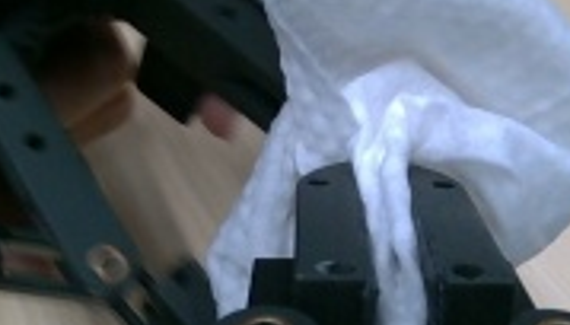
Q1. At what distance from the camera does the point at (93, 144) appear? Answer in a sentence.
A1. From where the picture was taken, the point at (93, 144) is about 22.8 centimetres away.

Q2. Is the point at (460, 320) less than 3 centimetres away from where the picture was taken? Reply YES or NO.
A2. NO.

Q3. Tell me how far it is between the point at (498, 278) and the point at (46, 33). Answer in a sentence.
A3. A string stretched from the point at (498, 278) to the point at (46, 33) would measure 10.0 centimetres.

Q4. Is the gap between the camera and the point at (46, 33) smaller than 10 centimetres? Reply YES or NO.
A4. NO.

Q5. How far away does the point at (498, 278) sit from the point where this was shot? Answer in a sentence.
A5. The z-distance from the camera to the point at (498, 278) is 7.0 centimetres.

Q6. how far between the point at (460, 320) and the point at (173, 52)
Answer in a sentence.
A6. Going straight from the point at (460, 320) to the point at (173, 52) covers 9.6 centimetres.

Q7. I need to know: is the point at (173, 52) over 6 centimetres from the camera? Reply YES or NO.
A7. YES.

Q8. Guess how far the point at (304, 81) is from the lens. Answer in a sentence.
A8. The distance from the camera to the point at (304, 81) is 10.8 centimetres.

